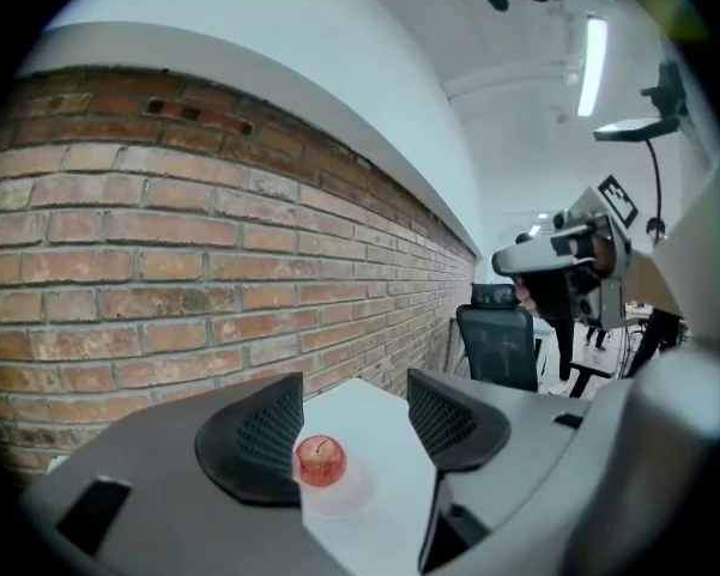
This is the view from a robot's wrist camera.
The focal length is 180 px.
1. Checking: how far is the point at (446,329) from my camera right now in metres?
Approx. 1.290 m
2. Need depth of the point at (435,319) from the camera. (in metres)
Approx. 1.075 m
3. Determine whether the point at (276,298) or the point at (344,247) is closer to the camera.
The point at (276,298)
